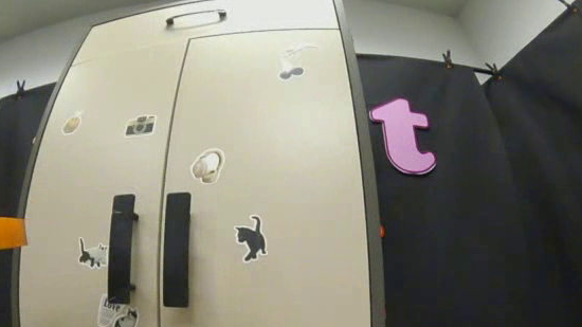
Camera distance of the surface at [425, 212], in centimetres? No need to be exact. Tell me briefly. In this image, the depth of the surface at [425, 212] is roughly 84 cm.
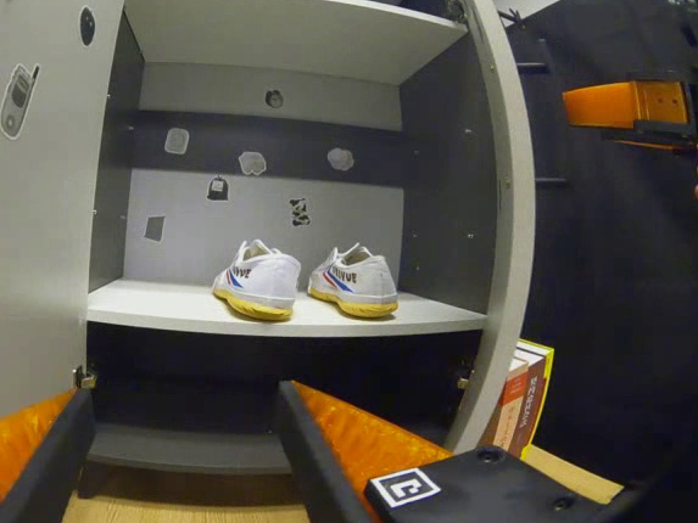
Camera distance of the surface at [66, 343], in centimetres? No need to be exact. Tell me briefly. In this image, the depth of the surface at [66, 343] is roughly 27 cm.
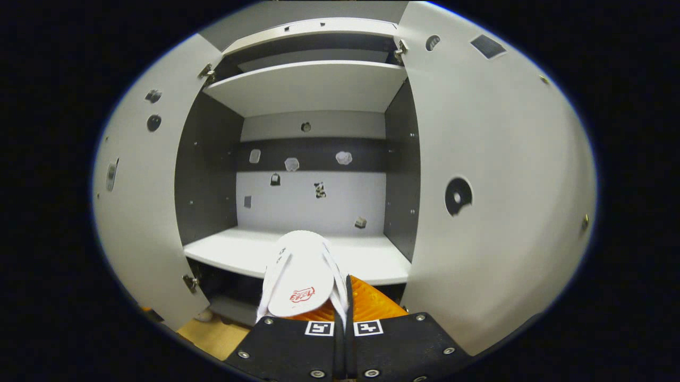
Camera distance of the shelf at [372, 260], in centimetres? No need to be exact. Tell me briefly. In this image, the depth of the shelf at [372, 260] is roughly 33 cm.
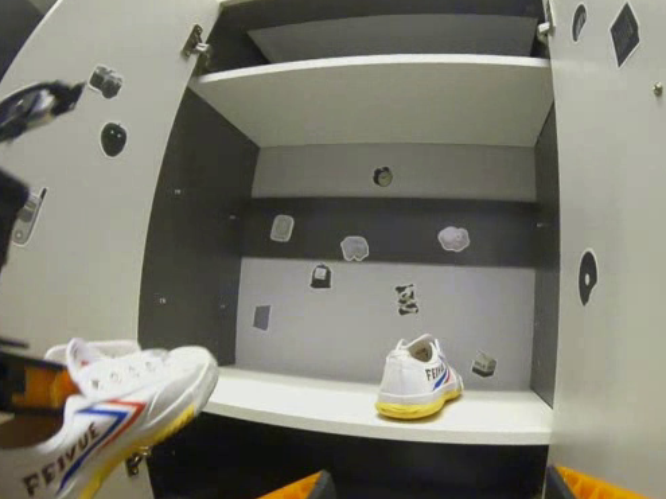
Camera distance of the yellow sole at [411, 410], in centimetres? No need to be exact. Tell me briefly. In this image, the depth of the yellow sole at [411, 410] is roughly 41 cm.
